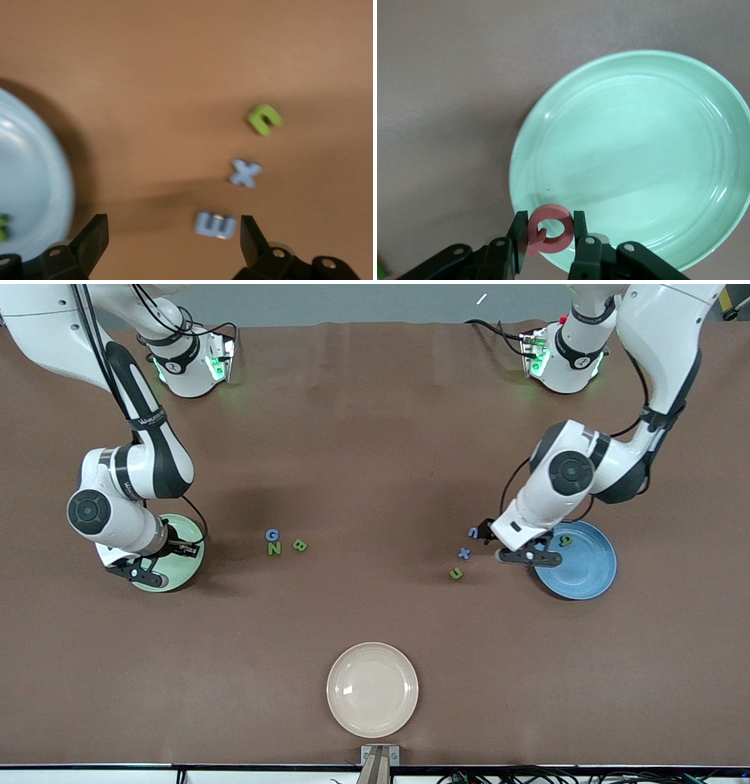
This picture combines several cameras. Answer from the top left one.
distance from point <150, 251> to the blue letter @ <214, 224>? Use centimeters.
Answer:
Best guess: 7.3 cm.
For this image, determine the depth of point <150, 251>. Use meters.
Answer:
The camera is 0.234 m from point <150, 251>.
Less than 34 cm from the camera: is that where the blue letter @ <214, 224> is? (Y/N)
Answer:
Y.
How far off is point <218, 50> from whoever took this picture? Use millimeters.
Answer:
The camera is 204 mm from point <218, 50>.
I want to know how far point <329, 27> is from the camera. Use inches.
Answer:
Maybe 8.1 in.
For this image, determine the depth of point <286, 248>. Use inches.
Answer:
Close to 4.2 in.
